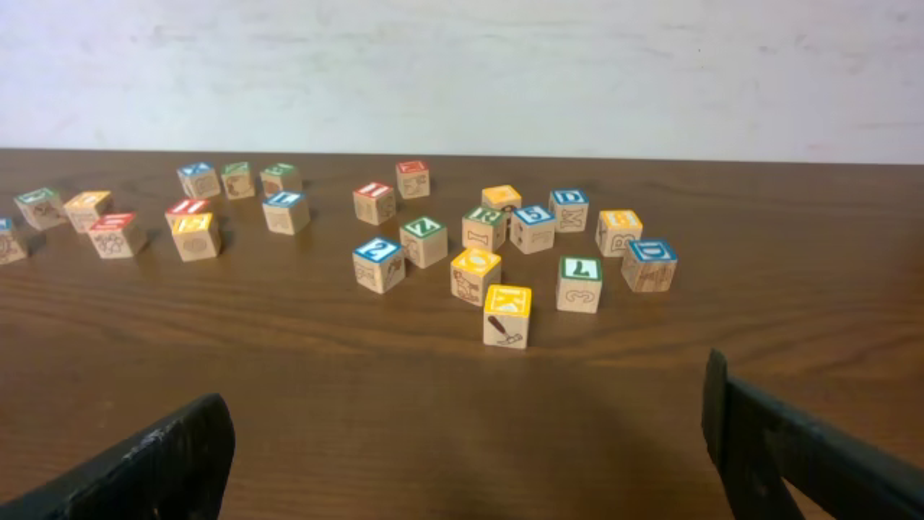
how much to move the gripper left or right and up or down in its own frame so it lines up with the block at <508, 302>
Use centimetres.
3.4 right, 8.8 down
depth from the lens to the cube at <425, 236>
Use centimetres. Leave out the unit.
38.9
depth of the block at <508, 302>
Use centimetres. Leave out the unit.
31.8
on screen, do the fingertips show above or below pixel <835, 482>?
Above
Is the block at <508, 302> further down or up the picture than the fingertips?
Up
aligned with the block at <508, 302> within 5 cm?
Nope
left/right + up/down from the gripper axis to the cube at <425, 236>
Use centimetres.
2.9 left, 7.4 down
